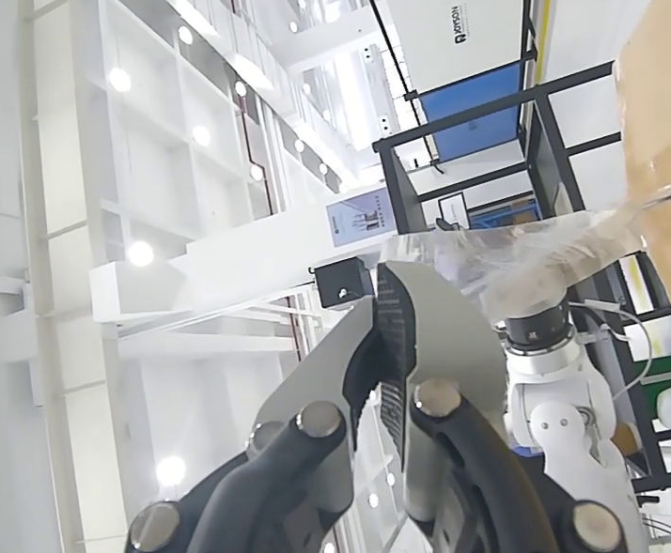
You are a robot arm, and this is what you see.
Q1. depth from camera for the spot at (460, 550)
Options: 0.01 m | 0.02 m | 0.07 m | 0.03 m
A1. 0.07 m

Q2. How much distance separates the camera from the spot at (417, 363)?
Options: 0.05 m | 0.09 m | 0.18 m
A2. 0.09 m

Q3. I'd like to know how much farther the spot at (547, 399) is than the spot at (461, 520) from where the camera is.
Options: 0.55 m | 0.36 m
A3. 0.36 m

